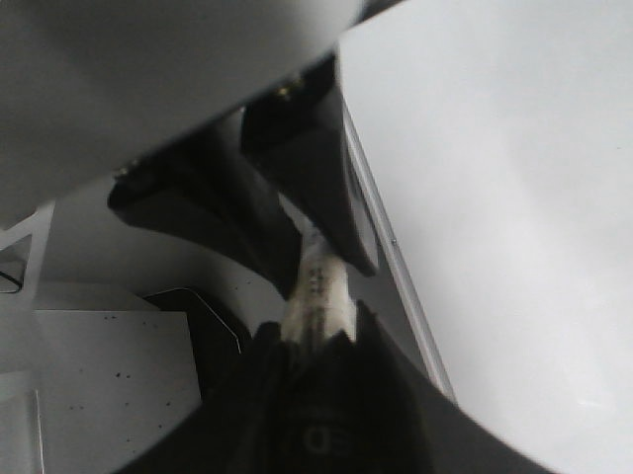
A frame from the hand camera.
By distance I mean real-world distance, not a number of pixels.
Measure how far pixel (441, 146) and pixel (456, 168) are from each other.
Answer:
2.2 cm.
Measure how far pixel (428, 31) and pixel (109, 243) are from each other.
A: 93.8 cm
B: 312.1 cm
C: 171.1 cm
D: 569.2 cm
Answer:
A
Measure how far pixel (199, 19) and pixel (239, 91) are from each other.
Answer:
1.3 cm.
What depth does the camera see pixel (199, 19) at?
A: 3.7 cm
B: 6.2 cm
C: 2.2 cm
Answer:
B
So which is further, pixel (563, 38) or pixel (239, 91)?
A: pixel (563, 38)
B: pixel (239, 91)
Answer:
A
